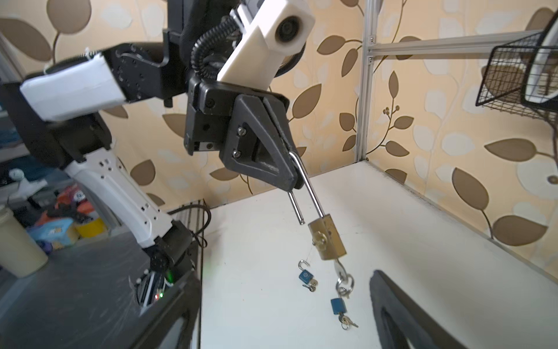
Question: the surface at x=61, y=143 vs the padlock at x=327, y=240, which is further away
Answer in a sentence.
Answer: Between the surface at x=61, y=143 and the padlock at x=327, y=240, the object deeper in the scene is the surface at x=61, y=143.

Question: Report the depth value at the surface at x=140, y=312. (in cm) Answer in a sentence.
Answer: The camera sees the surface at x=140, y=312 at a depth of 45.9 centimetres.

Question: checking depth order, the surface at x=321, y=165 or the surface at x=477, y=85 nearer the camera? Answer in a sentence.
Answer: Comparing how far the surface at x=321, y=165 and the surface at x=477, y=85 are from the camera, the nearer is the surface at x=477, y=85.

